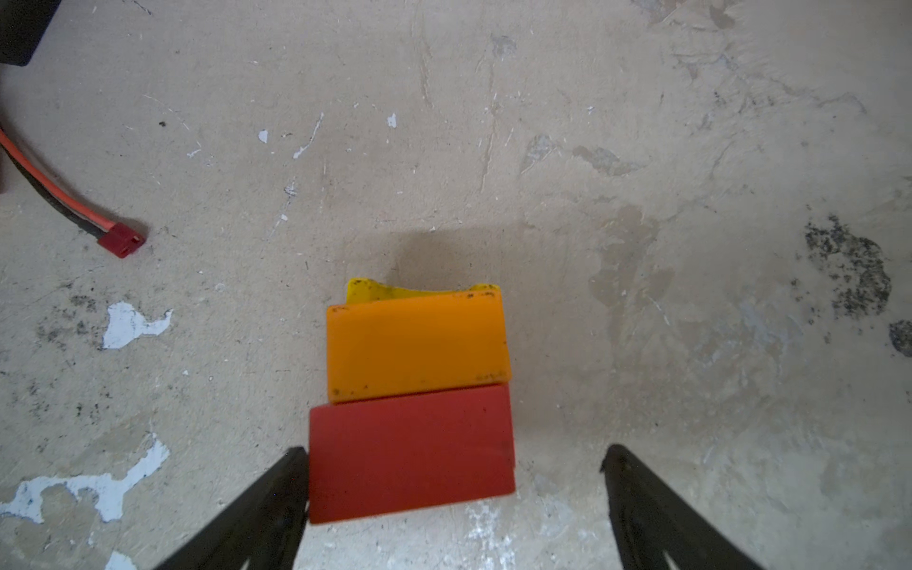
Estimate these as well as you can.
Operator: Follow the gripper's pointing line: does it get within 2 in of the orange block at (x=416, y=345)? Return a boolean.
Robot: True
